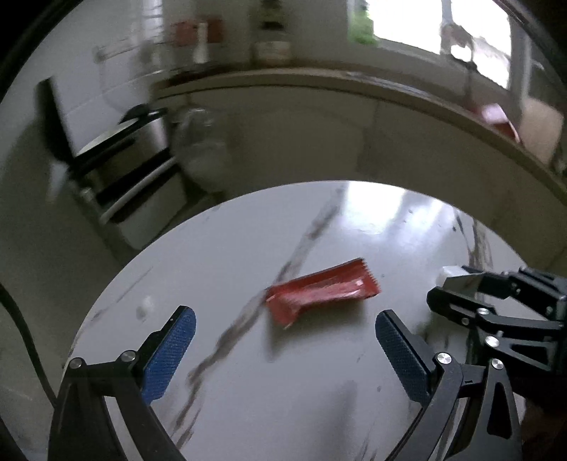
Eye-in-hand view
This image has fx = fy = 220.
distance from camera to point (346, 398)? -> Somewhere near 126 mm.
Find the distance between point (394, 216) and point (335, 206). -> It comes to 76 mm.
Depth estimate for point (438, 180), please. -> 420 mm, roughly.
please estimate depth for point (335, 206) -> About 268 mm from the camera.
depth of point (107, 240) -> It's about 515 mm away.
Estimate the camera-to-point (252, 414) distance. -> Point (252, 414) sits about 120 mm away.
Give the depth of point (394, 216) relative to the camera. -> Its depth is about 256 mm.
